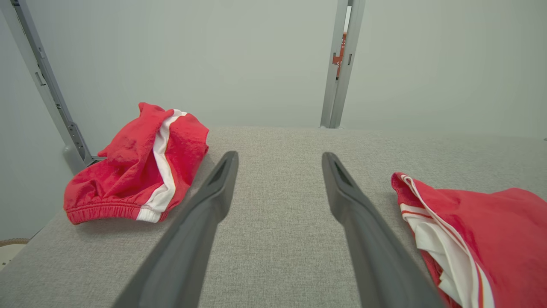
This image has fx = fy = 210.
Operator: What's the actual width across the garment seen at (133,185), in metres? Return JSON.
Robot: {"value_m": 0.164}
